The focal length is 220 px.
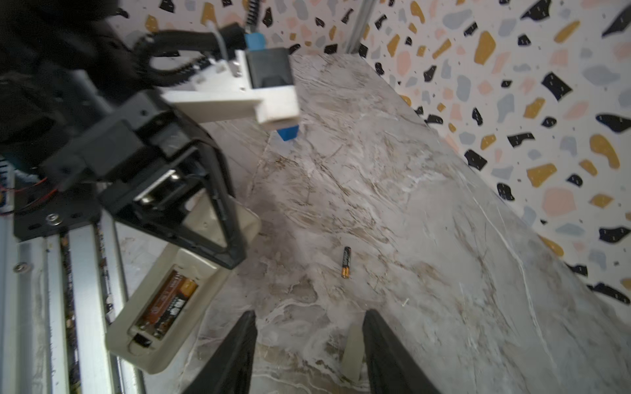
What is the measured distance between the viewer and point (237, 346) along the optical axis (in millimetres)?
72

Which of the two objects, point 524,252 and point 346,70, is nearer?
point 524,252

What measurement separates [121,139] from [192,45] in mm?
71

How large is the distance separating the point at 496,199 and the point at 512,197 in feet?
0.199

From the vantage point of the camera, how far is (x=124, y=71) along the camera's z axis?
0.138 meters

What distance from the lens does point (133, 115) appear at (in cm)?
11.1

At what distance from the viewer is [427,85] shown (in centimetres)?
63.4

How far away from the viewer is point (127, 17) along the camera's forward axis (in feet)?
1.519

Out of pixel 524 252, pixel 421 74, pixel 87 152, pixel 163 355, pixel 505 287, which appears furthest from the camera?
pixel 421 74

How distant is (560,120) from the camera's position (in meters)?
0.447

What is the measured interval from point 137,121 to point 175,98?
2.7 cm

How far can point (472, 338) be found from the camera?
0.321m

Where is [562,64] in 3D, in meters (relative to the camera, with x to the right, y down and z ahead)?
(0.482, -0.233, 0.425)

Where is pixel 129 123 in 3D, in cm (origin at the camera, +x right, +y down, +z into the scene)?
(-9.1, -3.3, 11.1)

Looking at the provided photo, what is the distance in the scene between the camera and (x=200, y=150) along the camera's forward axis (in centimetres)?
13.4

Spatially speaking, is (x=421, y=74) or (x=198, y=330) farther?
(x=421, y=74)

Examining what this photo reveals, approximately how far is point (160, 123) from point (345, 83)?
0.591 meters

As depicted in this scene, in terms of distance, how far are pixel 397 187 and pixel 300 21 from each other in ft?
1.775

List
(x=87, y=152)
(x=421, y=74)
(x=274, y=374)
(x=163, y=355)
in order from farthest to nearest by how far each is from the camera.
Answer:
(x=421, y=74) > (x=274, y=374) > (x=163, y=355) > (x=87, y=152)

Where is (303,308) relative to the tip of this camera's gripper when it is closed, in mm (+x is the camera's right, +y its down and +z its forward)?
(-7, 86, 188)

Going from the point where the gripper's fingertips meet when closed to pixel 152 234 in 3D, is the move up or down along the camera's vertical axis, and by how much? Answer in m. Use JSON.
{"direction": "up", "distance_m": 0.027}

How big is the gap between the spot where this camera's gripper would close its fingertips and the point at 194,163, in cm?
10.8

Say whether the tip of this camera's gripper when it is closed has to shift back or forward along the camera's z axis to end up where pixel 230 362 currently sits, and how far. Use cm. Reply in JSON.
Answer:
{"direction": "back", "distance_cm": 2.9}

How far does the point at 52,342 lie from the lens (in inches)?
8.22

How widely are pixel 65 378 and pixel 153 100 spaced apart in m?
0.260

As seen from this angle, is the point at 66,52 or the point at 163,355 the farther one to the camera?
the point at 163,355

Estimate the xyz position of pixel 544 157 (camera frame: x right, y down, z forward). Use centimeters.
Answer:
(50.6, -7.4, 47.9)
